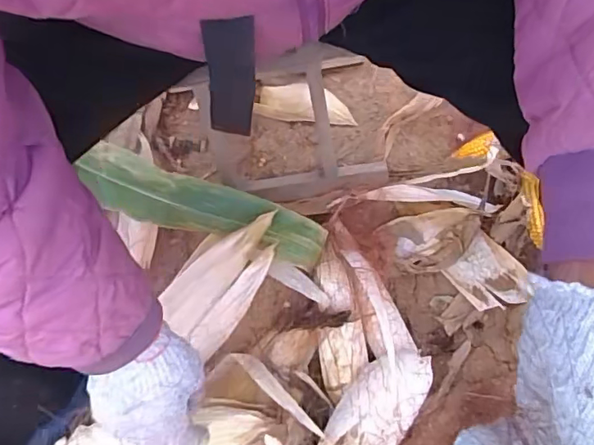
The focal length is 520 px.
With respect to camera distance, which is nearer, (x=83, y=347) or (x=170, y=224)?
(x=83, y=347)

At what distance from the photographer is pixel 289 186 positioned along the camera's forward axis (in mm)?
766

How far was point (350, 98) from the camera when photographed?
81.4 centimetres

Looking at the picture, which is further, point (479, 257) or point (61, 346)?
point (479, 257)

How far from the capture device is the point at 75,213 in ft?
1.18

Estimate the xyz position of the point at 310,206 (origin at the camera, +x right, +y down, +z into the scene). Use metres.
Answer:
(0.025, -0.023, 0.745)

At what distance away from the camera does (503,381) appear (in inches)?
24.29

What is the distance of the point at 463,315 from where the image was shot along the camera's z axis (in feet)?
2.30

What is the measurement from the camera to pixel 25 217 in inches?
12.91

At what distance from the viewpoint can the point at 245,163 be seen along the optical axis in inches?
31.82

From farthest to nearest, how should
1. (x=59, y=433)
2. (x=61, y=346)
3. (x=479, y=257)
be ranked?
(x=479, y=257)
(x=59, y=433)
(x=61, y=346)

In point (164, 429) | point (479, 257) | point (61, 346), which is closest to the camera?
point (61, 346)

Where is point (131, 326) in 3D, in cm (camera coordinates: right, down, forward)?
(-11.3, 7.4, 40.2)

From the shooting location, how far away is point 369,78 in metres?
0.83

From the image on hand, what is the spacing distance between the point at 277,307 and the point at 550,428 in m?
0.52

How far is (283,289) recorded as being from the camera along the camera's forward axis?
731mm

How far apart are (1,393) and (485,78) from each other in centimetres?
52.2

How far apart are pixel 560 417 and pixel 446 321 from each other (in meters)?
0.52

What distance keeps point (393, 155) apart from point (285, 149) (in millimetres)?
166

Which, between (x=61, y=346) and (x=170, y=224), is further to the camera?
(x=170, y=224)

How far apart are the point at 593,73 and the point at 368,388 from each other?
485 millimetres

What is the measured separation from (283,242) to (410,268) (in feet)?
0.66

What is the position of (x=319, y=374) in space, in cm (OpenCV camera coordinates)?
(3.5, 19.6, 67.8)
